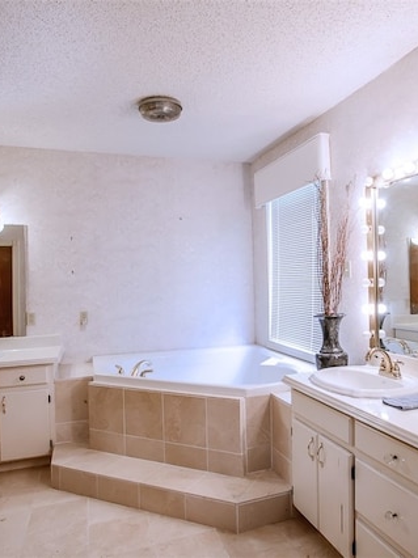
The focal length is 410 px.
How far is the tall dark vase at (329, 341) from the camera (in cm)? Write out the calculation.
Edges: (331, 314), (331, 367)
Physical size ~ 32.5 cm
Size in the image = 367 - 314 = 53 px
Distance = focal length * physical size / size in the image = 410 * 32.5 / 53 = 251.4 cm
